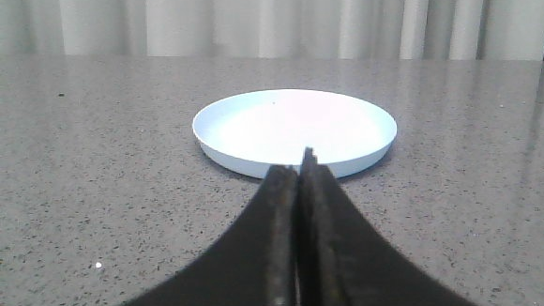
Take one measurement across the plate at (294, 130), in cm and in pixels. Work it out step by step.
Real size ≈ 17.7 cm
Edge pixels: (194, 135), (397, 132)
Apparent size = sqrt((397 - 194)^2 + (135 - 132)^2) = 203 px
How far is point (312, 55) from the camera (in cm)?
78.6
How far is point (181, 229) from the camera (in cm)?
29.3
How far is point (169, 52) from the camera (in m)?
0.746
